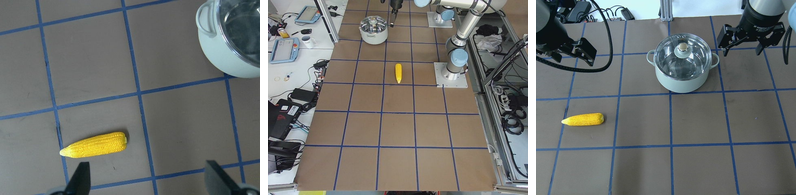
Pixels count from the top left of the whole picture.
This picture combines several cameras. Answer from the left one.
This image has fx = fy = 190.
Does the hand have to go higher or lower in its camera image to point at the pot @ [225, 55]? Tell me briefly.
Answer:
Shift up.
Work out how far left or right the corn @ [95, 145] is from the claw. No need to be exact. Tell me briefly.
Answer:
I'd say 4 inches to the left.
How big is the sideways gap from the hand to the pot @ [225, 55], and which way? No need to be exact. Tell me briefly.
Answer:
I'd say 7 inches to the right.
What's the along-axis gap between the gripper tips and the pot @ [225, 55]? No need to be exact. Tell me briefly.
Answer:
Roughly 10 inches.
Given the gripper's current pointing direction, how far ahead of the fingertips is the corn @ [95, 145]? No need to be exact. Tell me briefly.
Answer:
12 inches along the approach axis.
